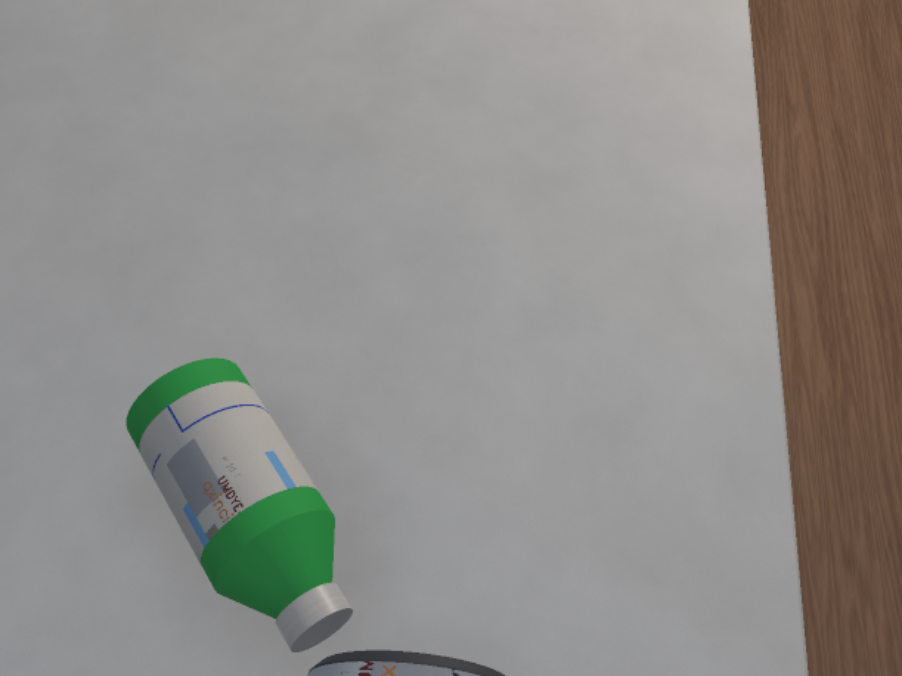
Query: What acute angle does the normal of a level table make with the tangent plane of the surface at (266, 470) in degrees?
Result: About 65°
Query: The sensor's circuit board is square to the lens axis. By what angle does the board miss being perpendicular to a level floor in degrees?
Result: About 58°
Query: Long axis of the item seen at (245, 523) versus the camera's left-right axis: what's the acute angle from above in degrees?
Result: About 56°
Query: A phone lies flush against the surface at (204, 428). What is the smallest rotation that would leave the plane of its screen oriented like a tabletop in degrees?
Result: About 2°
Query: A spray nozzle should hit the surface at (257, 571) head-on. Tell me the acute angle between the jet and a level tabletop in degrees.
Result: About 46°
